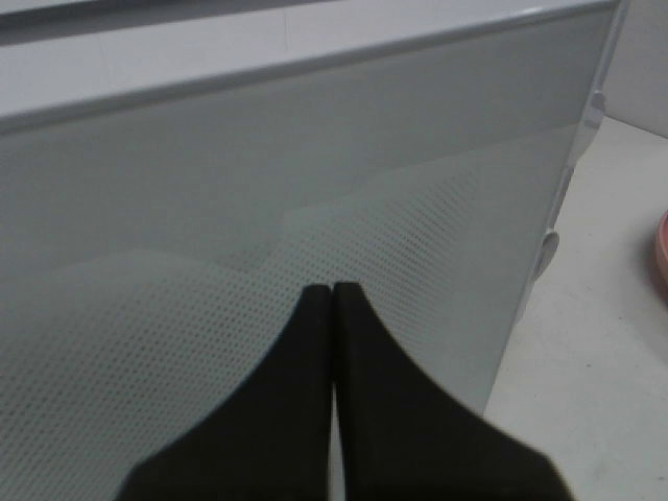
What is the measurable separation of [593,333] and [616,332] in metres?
0.017

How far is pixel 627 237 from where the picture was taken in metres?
0.453

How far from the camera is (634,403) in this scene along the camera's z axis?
31.9cm

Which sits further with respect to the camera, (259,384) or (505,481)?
(259,384)

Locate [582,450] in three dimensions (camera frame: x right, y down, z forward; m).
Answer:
(0.141, 0.125, 0.293)

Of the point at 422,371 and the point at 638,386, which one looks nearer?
the point at 422,371

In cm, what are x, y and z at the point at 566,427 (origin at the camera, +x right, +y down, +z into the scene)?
(13.7, 11.7, 30.4)

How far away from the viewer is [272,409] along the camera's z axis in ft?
0.233

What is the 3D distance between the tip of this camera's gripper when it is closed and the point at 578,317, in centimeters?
31.5

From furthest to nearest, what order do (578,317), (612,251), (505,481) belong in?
1. (612,251)
2. (578,317)
3. (505,481)

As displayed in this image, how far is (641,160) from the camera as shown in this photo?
558 mm

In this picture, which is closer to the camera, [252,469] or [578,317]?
[252,469]

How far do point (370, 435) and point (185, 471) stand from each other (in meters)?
0.022

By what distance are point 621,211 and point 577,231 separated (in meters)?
0.060

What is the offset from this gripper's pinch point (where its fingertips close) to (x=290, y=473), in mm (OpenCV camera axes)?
(-4, -6, -67)

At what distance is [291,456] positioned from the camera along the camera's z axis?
2.30 inches

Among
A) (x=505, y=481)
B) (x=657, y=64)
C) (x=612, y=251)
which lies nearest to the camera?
(x=505, y=481)

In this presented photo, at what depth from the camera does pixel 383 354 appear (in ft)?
0.285

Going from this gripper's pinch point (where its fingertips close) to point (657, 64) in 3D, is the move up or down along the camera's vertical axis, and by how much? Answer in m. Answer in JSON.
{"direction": "up", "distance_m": 0.207}

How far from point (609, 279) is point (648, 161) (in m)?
0.219

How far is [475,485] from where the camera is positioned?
51 mm

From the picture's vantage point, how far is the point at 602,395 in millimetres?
324

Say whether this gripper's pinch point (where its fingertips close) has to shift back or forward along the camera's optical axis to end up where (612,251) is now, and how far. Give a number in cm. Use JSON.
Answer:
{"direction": "forward", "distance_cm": 31.9}

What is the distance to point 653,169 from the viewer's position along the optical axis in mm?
542

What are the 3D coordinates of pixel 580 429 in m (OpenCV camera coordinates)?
(0.145, 0.118, 0.303)

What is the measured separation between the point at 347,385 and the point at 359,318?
2.0 centimetres
